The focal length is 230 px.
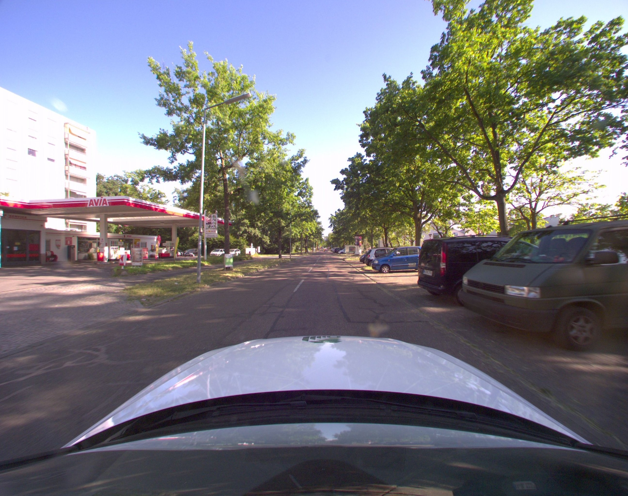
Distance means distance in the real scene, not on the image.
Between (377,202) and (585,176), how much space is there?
16081 millimetres

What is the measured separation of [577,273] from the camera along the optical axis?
11.6ft

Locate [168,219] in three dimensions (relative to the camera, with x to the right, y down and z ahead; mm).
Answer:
(-17681, -3137, 27737)

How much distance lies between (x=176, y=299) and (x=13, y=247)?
2377 centimetres

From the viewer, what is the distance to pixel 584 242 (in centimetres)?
362

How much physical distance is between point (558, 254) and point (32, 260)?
34269 mm

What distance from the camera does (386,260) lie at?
14066 millimetres

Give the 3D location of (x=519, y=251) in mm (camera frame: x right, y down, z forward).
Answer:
(3849, 84, 4508)

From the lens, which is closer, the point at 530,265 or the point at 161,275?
the point at 530,265

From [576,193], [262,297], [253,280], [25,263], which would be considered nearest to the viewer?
[262,297]

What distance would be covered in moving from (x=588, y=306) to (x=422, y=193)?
1896 cm

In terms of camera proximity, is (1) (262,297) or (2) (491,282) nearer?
(2) (491,282)

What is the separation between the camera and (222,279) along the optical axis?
492 inches

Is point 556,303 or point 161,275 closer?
point 556,303

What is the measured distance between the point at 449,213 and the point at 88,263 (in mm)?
37077

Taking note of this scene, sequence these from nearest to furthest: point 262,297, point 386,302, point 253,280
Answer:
point 386,302, point 262,297, point 253,280

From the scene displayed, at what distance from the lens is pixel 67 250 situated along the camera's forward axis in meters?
24.5

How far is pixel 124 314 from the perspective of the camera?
641cm

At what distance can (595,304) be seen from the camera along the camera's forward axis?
3.47 metres

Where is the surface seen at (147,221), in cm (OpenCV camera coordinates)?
(-2064, -299, 2837)

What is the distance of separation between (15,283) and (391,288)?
17066 millimetres

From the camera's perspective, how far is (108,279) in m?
12.5

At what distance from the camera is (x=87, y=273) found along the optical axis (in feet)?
50.1
